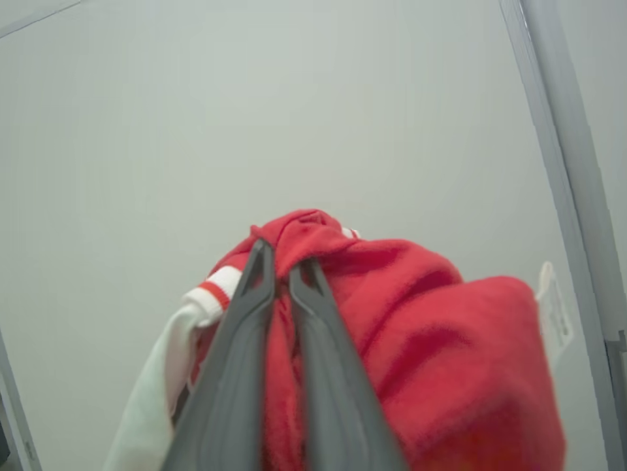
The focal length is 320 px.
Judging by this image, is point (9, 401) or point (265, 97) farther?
point (9, 401)

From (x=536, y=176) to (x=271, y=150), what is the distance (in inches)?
15.31

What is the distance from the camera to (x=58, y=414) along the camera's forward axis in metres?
0.54

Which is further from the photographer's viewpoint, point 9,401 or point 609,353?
point 9,401

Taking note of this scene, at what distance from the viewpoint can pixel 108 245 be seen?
510 mm

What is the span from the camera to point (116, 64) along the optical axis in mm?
480

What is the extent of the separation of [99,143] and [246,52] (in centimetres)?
28.4

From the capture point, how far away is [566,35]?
448 millimetres

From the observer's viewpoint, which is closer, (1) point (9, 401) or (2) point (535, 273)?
(2) point (535, 273)

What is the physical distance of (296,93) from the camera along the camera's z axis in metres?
0.48

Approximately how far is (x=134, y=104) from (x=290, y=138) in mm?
262

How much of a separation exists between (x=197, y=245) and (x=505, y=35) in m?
0.55

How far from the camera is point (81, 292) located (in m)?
0.52

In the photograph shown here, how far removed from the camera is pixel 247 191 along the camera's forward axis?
1.622ft

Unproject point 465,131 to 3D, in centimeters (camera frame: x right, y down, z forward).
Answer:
(22.1, -15.2, 47.4)

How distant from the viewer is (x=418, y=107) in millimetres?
474

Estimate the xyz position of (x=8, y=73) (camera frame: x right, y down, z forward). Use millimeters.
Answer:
(-526, -280, 486)

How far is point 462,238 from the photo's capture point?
1.596 feet

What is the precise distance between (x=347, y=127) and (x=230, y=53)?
216 mm

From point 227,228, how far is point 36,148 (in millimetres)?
366

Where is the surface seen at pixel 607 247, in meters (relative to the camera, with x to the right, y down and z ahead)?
(0.425, 0.017, 0.478)
